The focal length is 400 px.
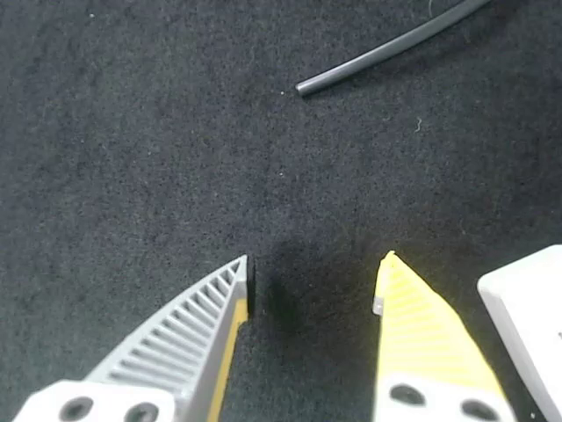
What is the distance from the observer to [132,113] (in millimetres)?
141

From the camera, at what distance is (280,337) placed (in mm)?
130

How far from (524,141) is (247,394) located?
0.390ft

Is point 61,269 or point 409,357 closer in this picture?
point 409,357

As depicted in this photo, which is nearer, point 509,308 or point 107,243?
point 509,308

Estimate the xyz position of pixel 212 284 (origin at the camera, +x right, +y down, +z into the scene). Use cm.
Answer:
(-1.6, 2.1, 10.9)

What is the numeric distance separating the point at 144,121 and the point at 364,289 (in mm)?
94

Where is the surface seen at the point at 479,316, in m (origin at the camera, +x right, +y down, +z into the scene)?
(0.064, 0.034, 0.124)

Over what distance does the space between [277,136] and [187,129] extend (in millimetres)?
31

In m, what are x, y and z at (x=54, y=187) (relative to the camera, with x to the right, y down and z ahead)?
(-0.077, -0.007, 0.143)

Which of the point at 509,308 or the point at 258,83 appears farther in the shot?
the point at 258,83

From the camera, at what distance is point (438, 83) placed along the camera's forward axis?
0.129m

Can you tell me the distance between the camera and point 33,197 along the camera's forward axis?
0.144m

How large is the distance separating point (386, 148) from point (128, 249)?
93 mm

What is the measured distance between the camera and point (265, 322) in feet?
0.430

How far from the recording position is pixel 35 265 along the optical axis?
142mm

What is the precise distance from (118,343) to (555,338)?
131 millimetres

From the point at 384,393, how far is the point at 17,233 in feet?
0.439

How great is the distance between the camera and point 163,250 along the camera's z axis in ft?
0.449

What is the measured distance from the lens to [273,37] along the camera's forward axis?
137 mm

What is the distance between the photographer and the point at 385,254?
0.420 feet
